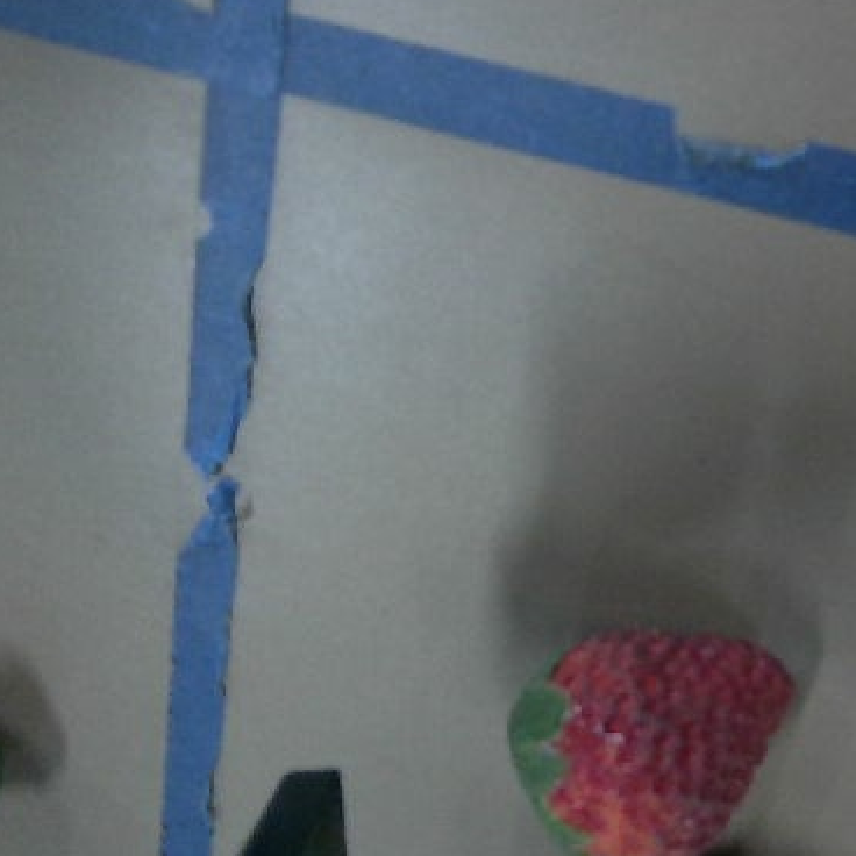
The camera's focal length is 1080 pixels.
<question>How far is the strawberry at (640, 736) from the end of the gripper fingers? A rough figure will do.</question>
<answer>The strawberry at (640, 736) is 3 cm away.</answer>
